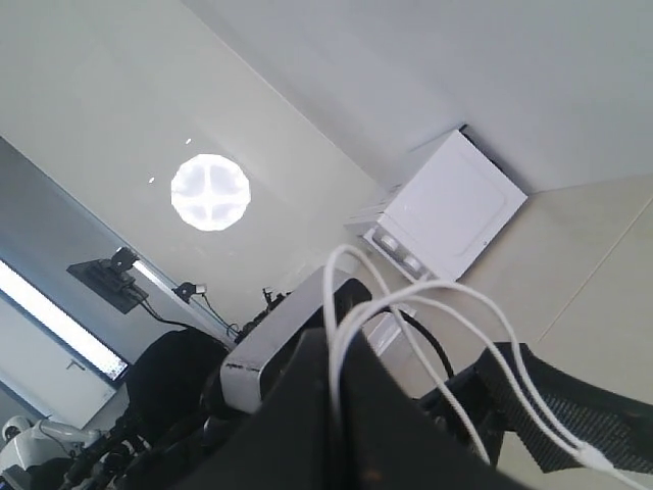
Prompt: Before I do anything, I need to know how wide the round glowing ceiling lamp is. Use meters.
Response: ~0.33 m.

Prompt: Estimate the camera's range to the round glowing ceiling lamp. Use meters.
Response: ~2.18 m.

